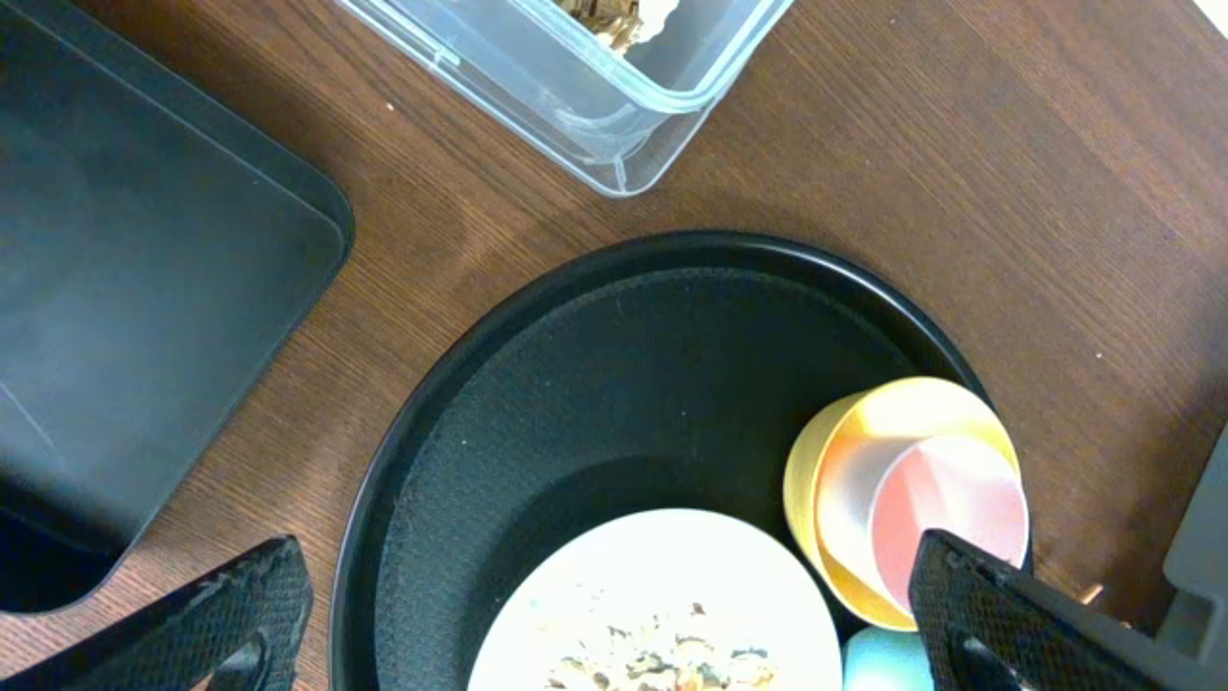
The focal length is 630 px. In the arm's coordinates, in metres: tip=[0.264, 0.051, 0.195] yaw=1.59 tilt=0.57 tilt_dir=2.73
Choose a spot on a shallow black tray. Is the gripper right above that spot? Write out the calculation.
Shallow black tray: at (177, 231)
Where the gripper would land: (500, 442)
Gap right in the picture: about -0.137 m
Gap up in the picture: about 0.091 m
Picture right, in the arm's axes = (cos(yaw), sin(yaw)) = (cos(1.59), sin(1.59)) = (-0.019, 1.000)
Picture up, in the arm's axes = (-sin(yaw), cos(yaw)) = (-1.000, -0.019)
Move = gap right * picture right + gap up * picture up = -0.137 * (-0.019, 1.000) + 0.091 * (-1.000, -0.019) = (-0.088, -0.139) m
New position = tip + move = (0.264, 0.051) + (-0.088, -0.139) = (0.176, -0.088) m
Length of the move = sqrt((-0.088)^2 + (-0.139)^2) = 0.165 m
Lined up (within 0.02 m)? 0.165 >= 0.02, so no
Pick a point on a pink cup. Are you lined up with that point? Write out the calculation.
Pink cup: at (906, 488)
Where the gripper would land: (500, 442)
Gap right in the picture: about 0.152 m
Gap up in the picture: about -0.013 m
Picture right, in the arm's axes = (cos(yaw), sin(yaw)) = (cos(1.59), sin(1.59)) = (-0.019, 1.000)
Picture up, in the arm's axes = (-sin(yaw), cos(yaw)) = (-1.000, -0.019)
Move = gap right * picture right + gap up * picture up = 0.152 * (-0.019, 1.000) + (-0.013) * (-1.000, -0.019) = (0.010, 0.152) m
New position = tip + move = (0.264, 0.051) + (0.010, 0.152) = (0.274, 0.203) m
Length of the move = sqrt(0.010^2 + 0.152^2) = 0.152 m
Lined up (within 0.02 m)? 0.152 >= 0.02, so no
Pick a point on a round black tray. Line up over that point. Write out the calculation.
Round black tray: at (620, 402)
Where the gripper would land: (500, 442)
Gap right in the picture: about 0.058 m
Gap up in the picture: about 0.019 m
Picture right, in the arm's axes = (cos(yaw), sin(yaw)) = (cos(1.59), sin(1.59)) = (-0.019, 1.000)
Picture up, in the arm's axes = (-sin(yaw), cos(yaw)) = (-1.000, -0.019)
Move = gap right * picture right + gap up * picture up = 0.058 * (-0.019, 1.000) + 0.019 * (-1.000, -0.019) = (-0.020, 0.058) m
New position = tip + move = (0.264, 0.051) + (-0.020, 0.058) = (0.244, 0.109) m
Length of the move = sqrt((-0.020)^2 + 0.058^2) = 0.061 m
Lined up before the move (within 0.02 m)? 0.061 >= 0.02, so no
